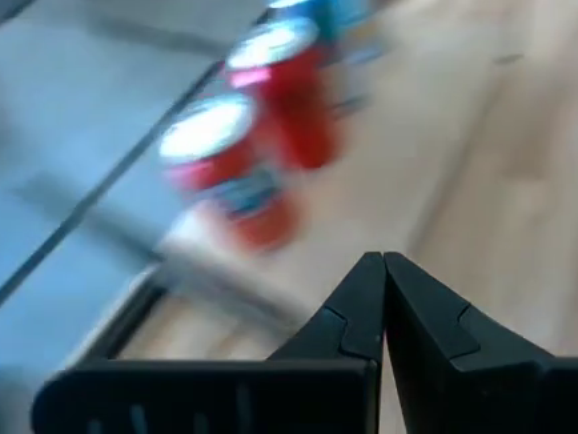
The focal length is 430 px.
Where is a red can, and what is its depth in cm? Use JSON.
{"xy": [276, 60], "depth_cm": 30.4}
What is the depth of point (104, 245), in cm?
156.8
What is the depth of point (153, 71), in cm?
217.4
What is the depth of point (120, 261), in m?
1.51
